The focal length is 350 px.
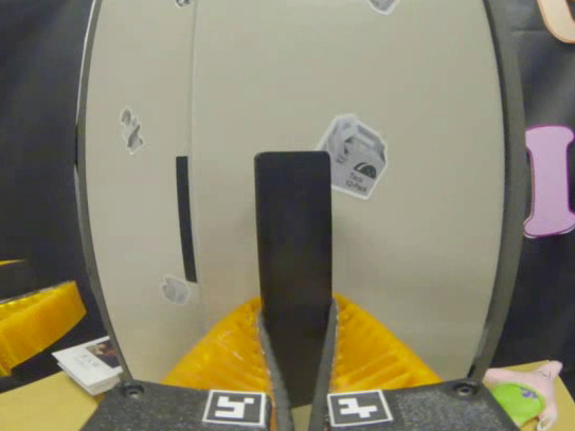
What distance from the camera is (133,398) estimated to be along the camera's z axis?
2.58 inches

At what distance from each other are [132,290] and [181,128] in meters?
0.26

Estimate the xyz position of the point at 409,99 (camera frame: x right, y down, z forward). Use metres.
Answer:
(0.085, -0.090, 0.211)

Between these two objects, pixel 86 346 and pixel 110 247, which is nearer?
pixel 110 247

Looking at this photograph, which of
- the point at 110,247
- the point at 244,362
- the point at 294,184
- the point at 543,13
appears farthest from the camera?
the point at 543,13

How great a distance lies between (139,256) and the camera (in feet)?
1.31

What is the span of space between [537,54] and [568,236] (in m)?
0.54

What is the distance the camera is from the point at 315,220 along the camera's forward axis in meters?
0.13

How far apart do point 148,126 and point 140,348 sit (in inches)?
14.52

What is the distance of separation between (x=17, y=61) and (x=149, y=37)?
2.598 feet

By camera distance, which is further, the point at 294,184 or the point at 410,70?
the point at 410,70

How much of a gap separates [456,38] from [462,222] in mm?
160

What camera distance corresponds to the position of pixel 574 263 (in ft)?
2.16

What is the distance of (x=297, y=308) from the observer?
13.6 cm

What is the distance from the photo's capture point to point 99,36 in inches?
14.39

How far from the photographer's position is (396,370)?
0.287 ft

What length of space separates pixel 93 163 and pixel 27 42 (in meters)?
0.82

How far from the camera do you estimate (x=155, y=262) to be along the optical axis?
15.42 inches

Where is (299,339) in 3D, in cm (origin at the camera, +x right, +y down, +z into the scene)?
(0.5, 6.1, 13.7)

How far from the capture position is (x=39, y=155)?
0.81m

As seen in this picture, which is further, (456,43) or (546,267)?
(546,267)

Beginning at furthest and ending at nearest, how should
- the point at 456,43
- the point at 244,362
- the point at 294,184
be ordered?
the point at 456,43
the point at 294,184
the point at 244,362

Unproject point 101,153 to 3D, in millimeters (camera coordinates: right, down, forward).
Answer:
(-245, -84, 390)
